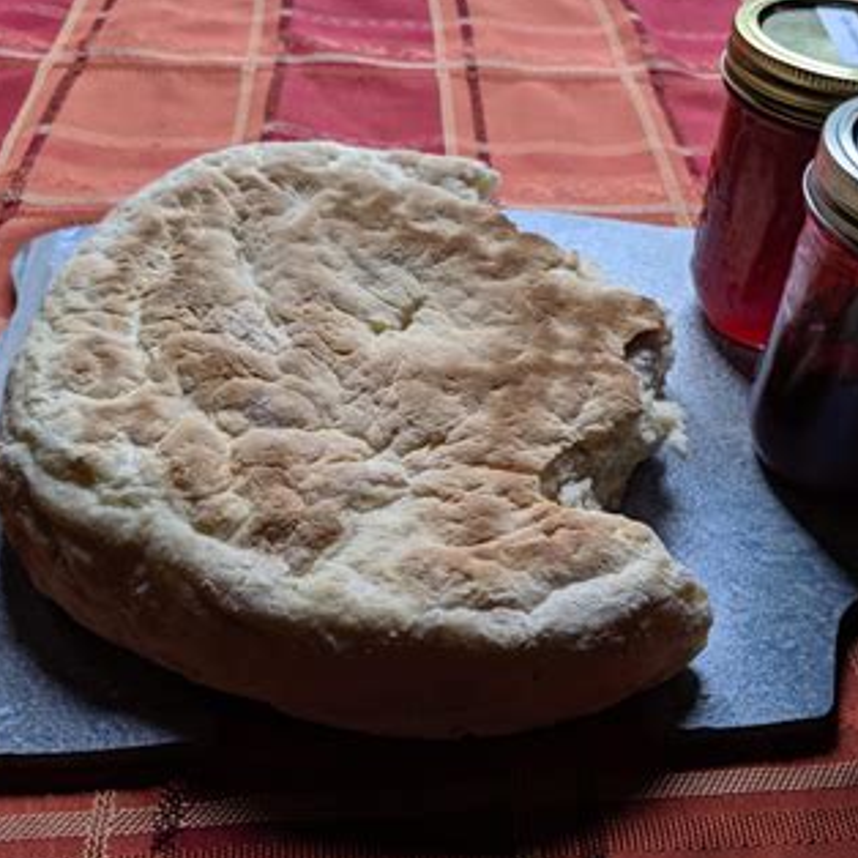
Q1. distance camera the bannock bread near <351, 449>
Answer in inches. Leave out the unit.
A1. 17.2

Q2. Is the mason jar with gold lid near <785, 135> out past 43 in from the camera?
A2. no

Q3. Compute the depth of point <679, 277> in camera coordinates. Answer in inches. Leave out the unit.
A3. 22.9

Q4. What distance is point <31, 498> from the camera at? Answer in inches. Leave out the unit.
A4. 16.9

Q5. Point <812, 654> — depth? Answer in inches. Leave out the unit.
A5. 17.9

Q6. how far between the mason jar with gold lid near <785, 135> and the bannock bread near <351, 449>
Answer in inches. Leave out the unit.
A6. 6.2

Q7. What is the distance between the camera and point <791, 353>? Answer in inches. Leave out the unit.
A7. 19.1

